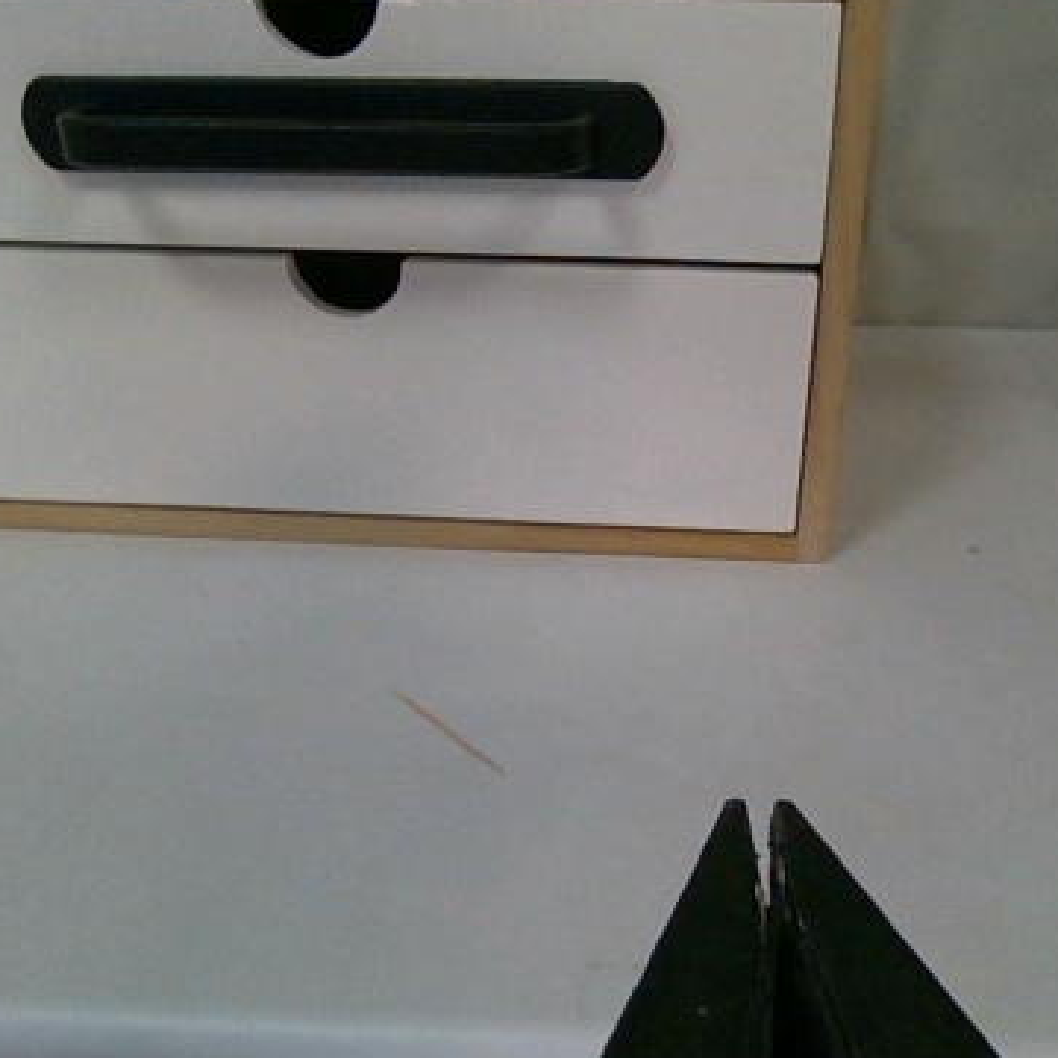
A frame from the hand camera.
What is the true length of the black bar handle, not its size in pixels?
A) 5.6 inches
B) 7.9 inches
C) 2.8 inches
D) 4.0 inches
B

